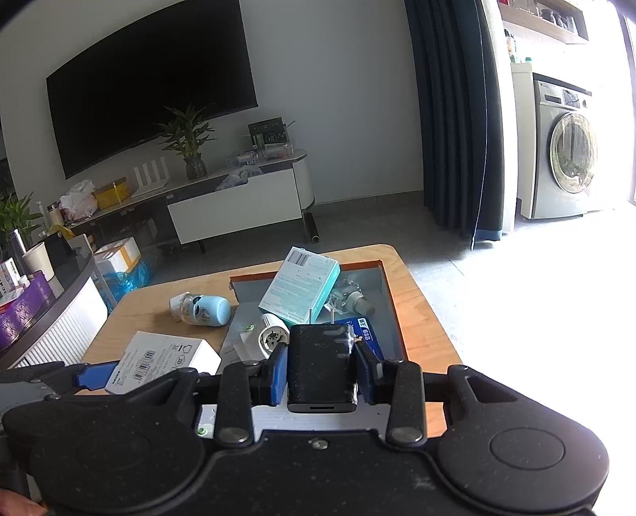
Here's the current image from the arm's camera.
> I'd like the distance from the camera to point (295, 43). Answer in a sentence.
Judging by eye, point (295, 43) is 45.0 inches from the camera.
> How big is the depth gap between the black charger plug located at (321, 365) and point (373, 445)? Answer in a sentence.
The difference in camera distance, the black charger plug located at (321, 365) minus point (373, 445), is 2.5 inches.
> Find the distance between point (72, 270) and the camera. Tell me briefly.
Point (72, 270) lies at roughly 23.3 inches from the camera.
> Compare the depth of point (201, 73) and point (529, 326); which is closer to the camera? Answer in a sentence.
Of point (529, 326) and point (201, 73), the one nearer the lens is point (529, 326).
